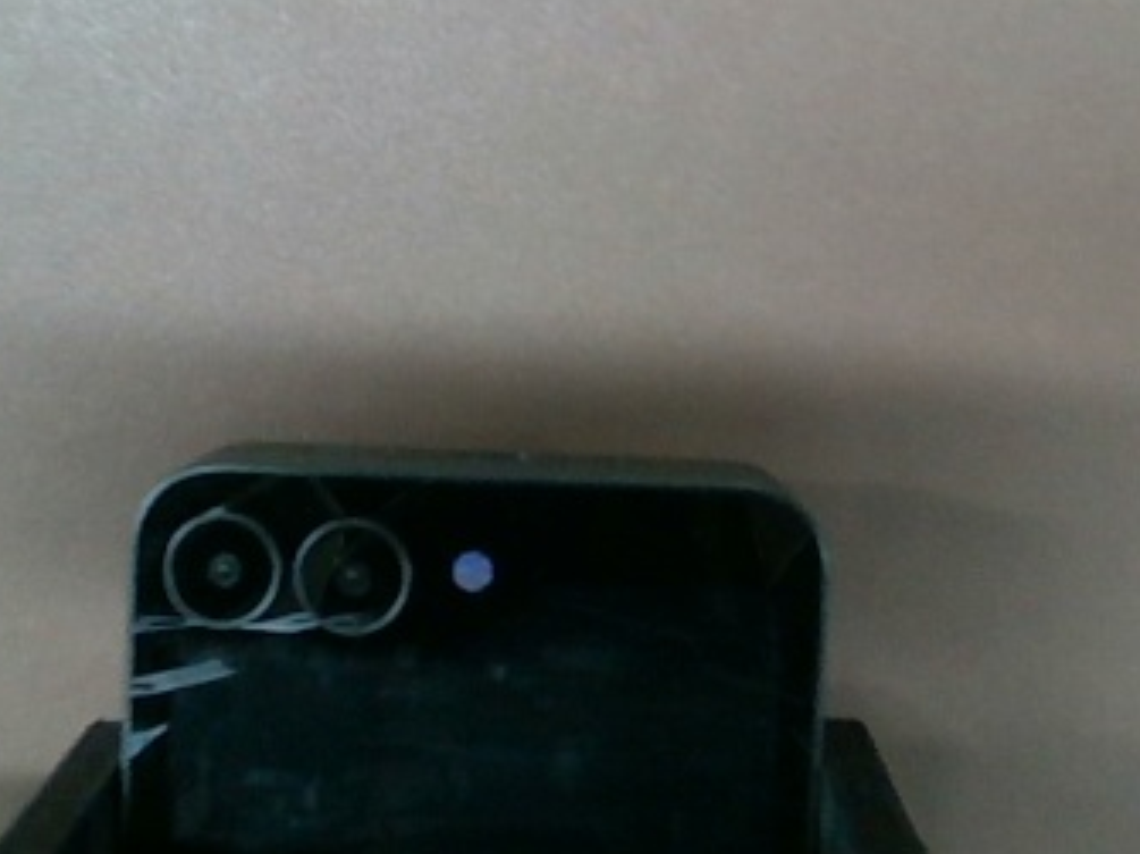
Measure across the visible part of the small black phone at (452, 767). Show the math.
True span ≈ 6.9 cm
Edges: (128, 758), (815, 779)
Span in pixels = √((815 - 128)² + (779 - 758)²) = 687 px
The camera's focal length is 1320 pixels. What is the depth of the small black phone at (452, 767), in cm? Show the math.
Distance from the camera = focal length · true span / span in pixels = 1320 · 6.9 / 687 = 13.3 cm
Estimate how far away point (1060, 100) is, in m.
0.168
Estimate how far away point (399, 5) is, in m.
0.159
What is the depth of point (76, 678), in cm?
16.1
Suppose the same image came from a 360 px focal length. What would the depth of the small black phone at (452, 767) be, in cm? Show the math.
Distance from the camera = focal length · true span / span in pixels = 360 · 6.9 / 687 = 3.6 cm
